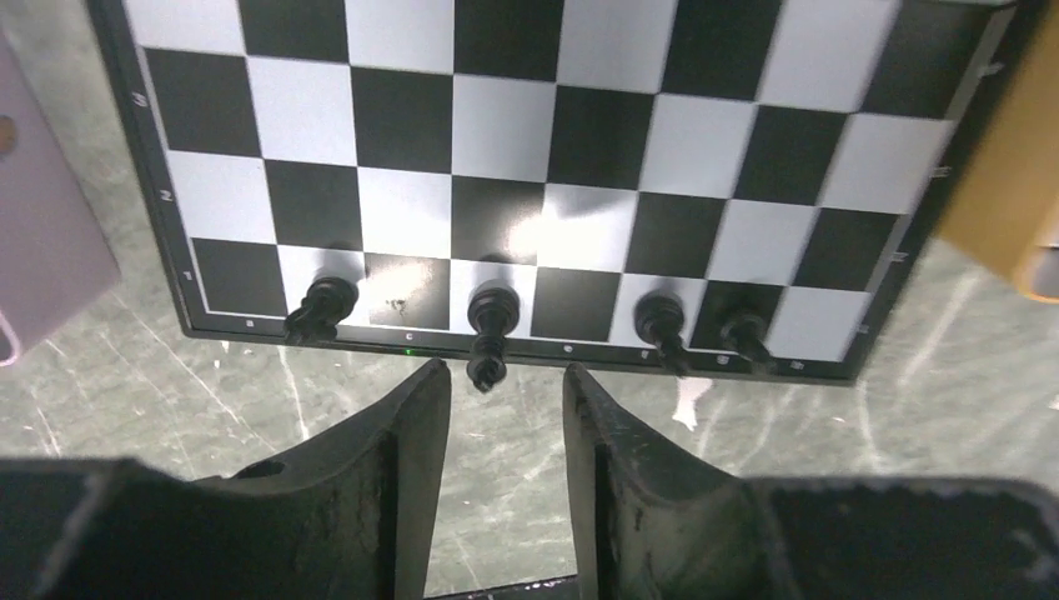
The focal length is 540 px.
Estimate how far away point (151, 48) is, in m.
0.161
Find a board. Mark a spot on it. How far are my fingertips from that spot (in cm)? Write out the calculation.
Where the fingertips would meet: pixel (506, 366), depth ≈ 14.9 cm
Board: pixel (597, 150), depth ≈ 17.5 cm
Ahead = object depth − fingertip depth = 17.5 − 14.9 = 2.6 cm
Right of the fingertips ≈ 2.9 cm
Down from the fingertips ≈ -6.7 cm
Distance = √(ahead² + right² + down²) = √(2.6² + 2.9² + (-6.7)²) = 7.7 cm
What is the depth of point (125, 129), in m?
0.175
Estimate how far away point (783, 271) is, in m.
0.198
